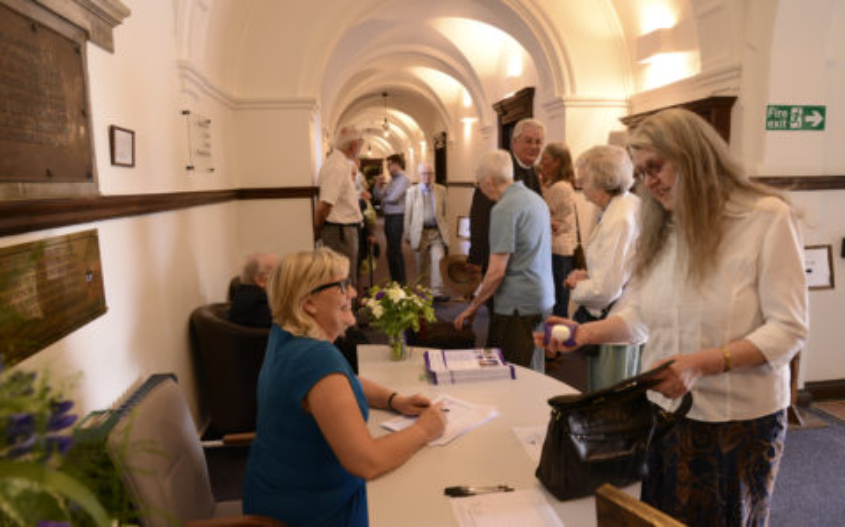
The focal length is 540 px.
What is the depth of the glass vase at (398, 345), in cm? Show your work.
Opposite edges: (397, 333), (399, 360)
Physical span ≈ 11.8 cm
Apparent span = √((399 − 397)² + (360 − 333)²) = 27 px
Distance from the camera = focal length × physical span / apparent span = 540 × 11.8 / 27 = 236.0 cm
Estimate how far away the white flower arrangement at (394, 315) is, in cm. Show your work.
Opposite edges: (362, 300), (403, 357)
Physical span ≈ 29.2 cm
Apparent span = √((403 − 362)² + (357 − 300)²) = 70 px
Distance from the camera = focal length × physical span / apparent span = 540 × 29.2 / 70 = 225.3 cm
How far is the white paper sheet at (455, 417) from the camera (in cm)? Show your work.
Opposite edges: (380, 427), (497, 412)
Physical span ≈ 37.3 cm
Apparent span = √((497 − 380)² + (427 − 412)²) = 118 px
Distance from the camera = focal length × physical span / apparent span = 540 × 37.3 / 118 = 170.7 cm
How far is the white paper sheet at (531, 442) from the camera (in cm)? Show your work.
Opposite edges: (535, 424), (536, 464)
Physical span ≈ 11.6 cm
Apparent span = √((536 − 535)² + (464 − 424)²) = 40 px
Distance from the camera = focal length × physical span / apparent span = 540 × 11.6 / 40 = 156.6 cm
